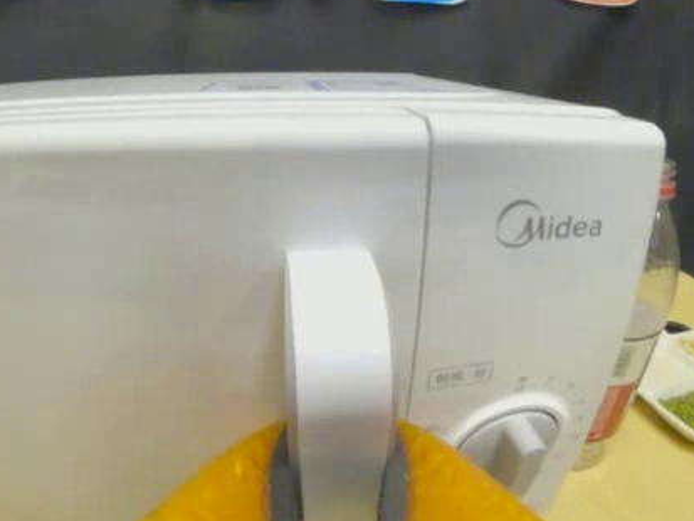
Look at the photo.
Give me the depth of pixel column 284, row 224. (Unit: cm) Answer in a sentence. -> The depth of pixel column 284, row 224 is 12.2 centimeters.
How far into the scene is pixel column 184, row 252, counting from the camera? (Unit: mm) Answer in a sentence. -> From the viewpoint of this photo, pixel column 184, row 252 is 121 millimeters away.
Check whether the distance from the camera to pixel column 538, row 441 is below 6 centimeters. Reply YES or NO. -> NO
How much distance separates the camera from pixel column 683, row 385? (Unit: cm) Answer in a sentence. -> Pixel column 683, row 385 appears at a camera distance of 37.8 centimeters.
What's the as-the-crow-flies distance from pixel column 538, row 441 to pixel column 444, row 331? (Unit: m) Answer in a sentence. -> The distance from pixel column 538, row 441 to pixel column 444, row 331 is 0.056 meters.
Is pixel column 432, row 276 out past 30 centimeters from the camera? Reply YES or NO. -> NO
